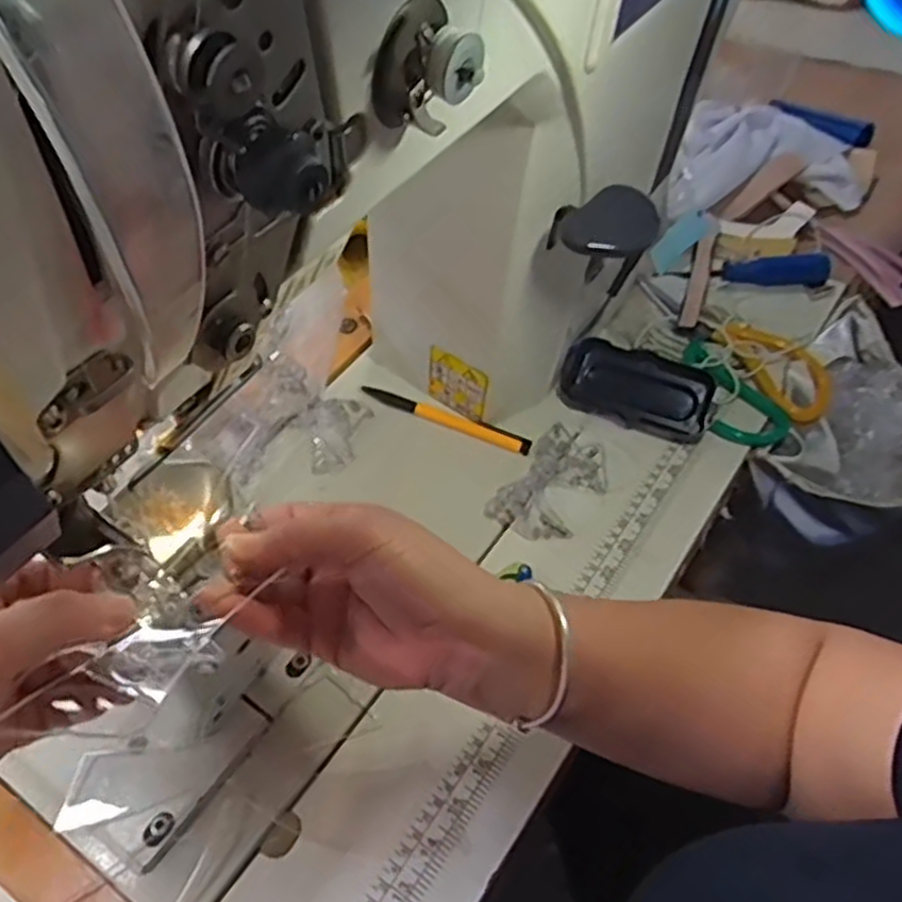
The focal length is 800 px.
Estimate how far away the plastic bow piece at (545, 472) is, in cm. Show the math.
Edge pixels: (598, 442), (524, 537)
Real span ≈ 8.6 cm
Apparent span = √((598 − 524)² + (537 − 442)²) = 120 px
Depth = focal length × real span ÷ apparent span = 800 × 8.6 ÷ 120 = 57.3 cm
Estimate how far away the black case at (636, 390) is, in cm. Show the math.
Edge pixels: (562, 365), (709, 414)
Real span ≈ 11.9 cm
Apparent span = √((709 − 562)² + (414 − 365)²) = 155 px
Depth = focal length × real span ÷ apparent span = 800 × 11.9 ÷ 155 = 61.4 cm
